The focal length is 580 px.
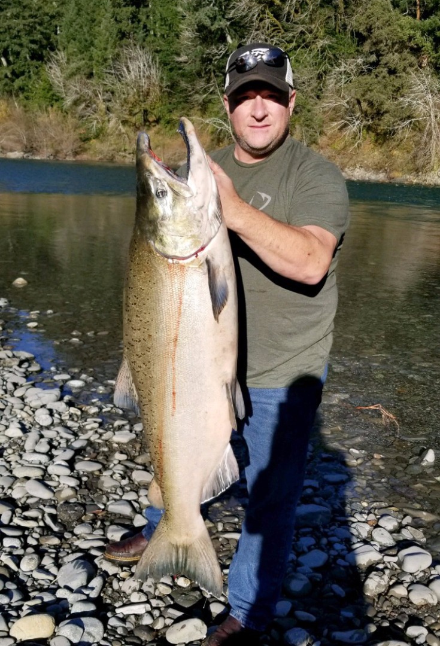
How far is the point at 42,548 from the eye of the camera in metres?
3.43

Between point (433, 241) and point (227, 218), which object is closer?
point (227, 218)

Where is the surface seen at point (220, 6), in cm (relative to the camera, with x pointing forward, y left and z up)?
(4269, 0, 2329)

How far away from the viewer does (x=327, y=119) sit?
1515 inches

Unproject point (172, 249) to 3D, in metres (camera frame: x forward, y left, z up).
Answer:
(2.24, 0.18, 0.28)

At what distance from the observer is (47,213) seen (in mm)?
17781

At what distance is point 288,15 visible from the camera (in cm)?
4241

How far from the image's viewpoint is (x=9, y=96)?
188 feet

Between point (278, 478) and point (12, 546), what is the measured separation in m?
1.77

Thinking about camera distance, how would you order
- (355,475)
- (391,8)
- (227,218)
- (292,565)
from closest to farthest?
(227,218)
(292,565)
(355,475)
(391,8)

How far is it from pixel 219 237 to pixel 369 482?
273cm

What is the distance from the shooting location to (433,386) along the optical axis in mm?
6023

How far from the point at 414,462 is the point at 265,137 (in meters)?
2.98

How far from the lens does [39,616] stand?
2.82m

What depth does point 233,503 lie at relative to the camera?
393 centimetres

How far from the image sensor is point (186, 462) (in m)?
2.46

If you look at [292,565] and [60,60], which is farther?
[60,60]

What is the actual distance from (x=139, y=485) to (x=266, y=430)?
1.76 metres

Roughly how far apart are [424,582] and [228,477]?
5.01ft

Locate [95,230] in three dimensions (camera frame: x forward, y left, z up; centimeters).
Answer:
(1543, 331, 246)

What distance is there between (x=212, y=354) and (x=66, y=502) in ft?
6.91

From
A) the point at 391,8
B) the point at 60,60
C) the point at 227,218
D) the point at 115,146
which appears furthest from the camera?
the point at 60,60

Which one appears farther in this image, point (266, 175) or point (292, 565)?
point (292, 565)
